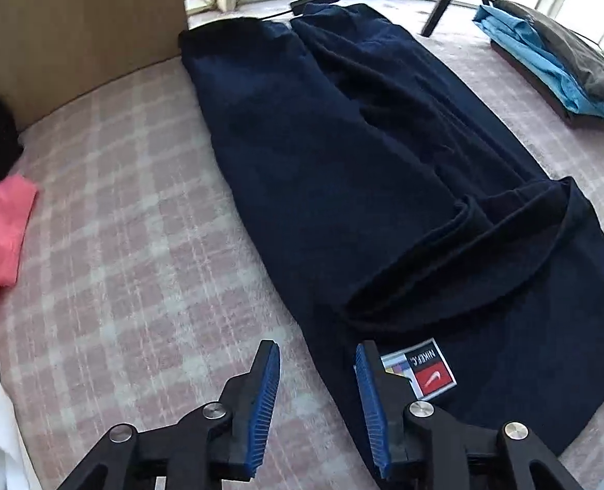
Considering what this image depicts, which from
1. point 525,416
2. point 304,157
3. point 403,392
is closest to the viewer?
point 403,392

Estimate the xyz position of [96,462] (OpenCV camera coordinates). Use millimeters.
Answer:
(-47, 47, 47)

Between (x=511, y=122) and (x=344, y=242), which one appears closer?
(x=344, y=242)

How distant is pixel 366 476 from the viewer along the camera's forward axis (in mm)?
118

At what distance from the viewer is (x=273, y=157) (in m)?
0.191

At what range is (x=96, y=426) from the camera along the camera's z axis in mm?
121

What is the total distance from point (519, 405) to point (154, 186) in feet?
0.834

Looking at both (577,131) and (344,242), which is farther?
(577,131)

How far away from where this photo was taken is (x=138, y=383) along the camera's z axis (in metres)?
0.135

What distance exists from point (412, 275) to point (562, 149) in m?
0.250

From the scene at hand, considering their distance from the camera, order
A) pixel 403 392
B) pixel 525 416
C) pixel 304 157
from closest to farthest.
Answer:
pixel 403 392 < pixel 525 416 < pixel 304 157

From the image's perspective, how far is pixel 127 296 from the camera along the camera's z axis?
156mm

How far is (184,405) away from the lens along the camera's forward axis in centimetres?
13.1

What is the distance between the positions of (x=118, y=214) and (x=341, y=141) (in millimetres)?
148

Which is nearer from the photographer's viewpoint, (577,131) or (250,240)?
(250,240)

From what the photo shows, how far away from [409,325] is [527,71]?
0.371m

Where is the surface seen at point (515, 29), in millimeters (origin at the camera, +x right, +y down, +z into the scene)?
(257, -276, 257)

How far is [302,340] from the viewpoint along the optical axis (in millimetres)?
150

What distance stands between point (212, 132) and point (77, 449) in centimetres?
22.0

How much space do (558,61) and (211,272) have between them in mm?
427

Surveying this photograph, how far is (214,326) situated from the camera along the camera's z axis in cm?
15.2

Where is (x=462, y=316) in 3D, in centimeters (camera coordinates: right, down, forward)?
(8.1, 3.6, 14.4)

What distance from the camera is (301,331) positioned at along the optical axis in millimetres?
152
